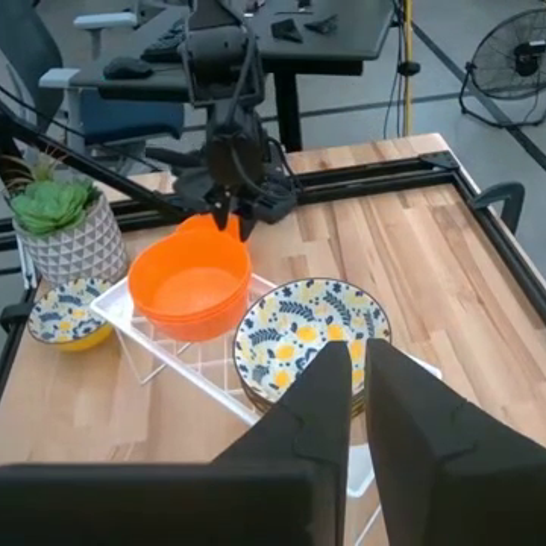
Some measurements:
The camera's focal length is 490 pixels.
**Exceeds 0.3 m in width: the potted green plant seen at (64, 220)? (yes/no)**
No.

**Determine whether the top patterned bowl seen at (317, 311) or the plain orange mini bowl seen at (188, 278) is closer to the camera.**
top patterned bowl

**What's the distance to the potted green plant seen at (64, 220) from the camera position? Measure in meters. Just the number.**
0.673

